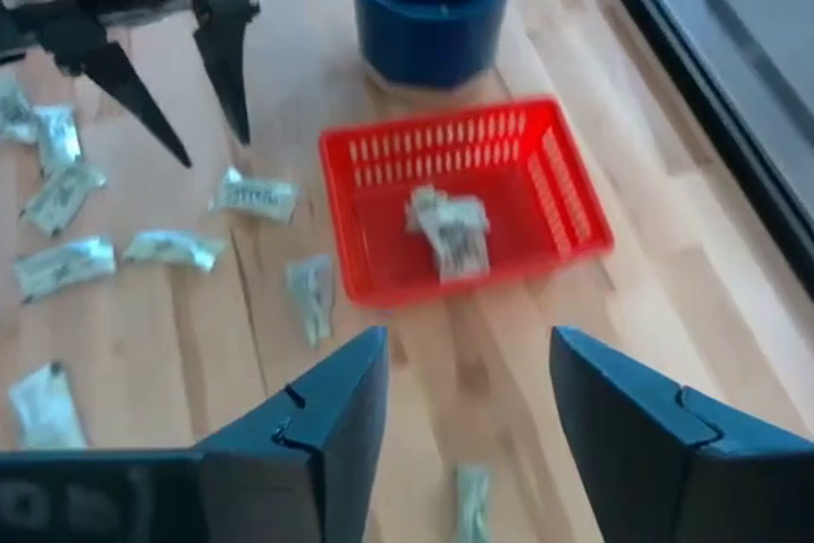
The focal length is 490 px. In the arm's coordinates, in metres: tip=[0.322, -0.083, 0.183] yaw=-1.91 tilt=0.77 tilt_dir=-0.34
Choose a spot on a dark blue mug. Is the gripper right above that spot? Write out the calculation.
Dark blue mug: at (428, 38)
Spot straight below the gripper: (449, 432)
Gap right in the image ≈ -0.014 m
Gap up in the image ≈ 0.230 m
Image right, in the arm's axes = (cos(yaw), sin(yaw)) = (cos(-1.91), sin(-1.91)) = (-0.333, -0.943)
Image up, in the arm's axes = (-sin(yaw), cos(yaw)) = (0.943, -0.333)
Move = gap right × image right + gap up × image up = -0.014 × (-0.333, -0.943) + 0.230 × (0.943, -0.333) = (0.222, -0.063) m
New position = tip + move = (0.322, -0.083) + (0.222, -0.063) = (0.544, -0.146) m
Distance to move = √(0.222² + (-0.063)²) = 0.231 m
Lined up (within 0.02 m)? 0.231 ≥ 0.02, so no
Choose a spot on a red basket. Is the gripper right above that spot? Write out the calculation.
Red basket: at (492, 153)
Spot straight below the gripper: (449, 432)
Gap right in the image ≈ 0.030 m
Gap up in the image ≈ 0.182 m
Image right, in the arm's axes = (cos(yaw), sin(yaw)) = (cos(-1.91), sin(-1.91)) = (-0.333, -0.943)
Image up, in the arm's axes = (-sin(yaw), cos(yaw)) = (0.943, -0.333)
Move = gap right × image right + gap up × image up = 0.030 × (-0.333, -0.943) + 0.182 × (0.943, -0.333) = (0.162, -0.089) m
New position = tip + move = (0.322, -0.083) + (0.162, -0.089) = (0.484, -0.172) m
Distance to move = √(0.162² + (-0.089)²) = 0.185 m
Lined up (within 0.02 m)? 0.185 ≥ 0.02, so no
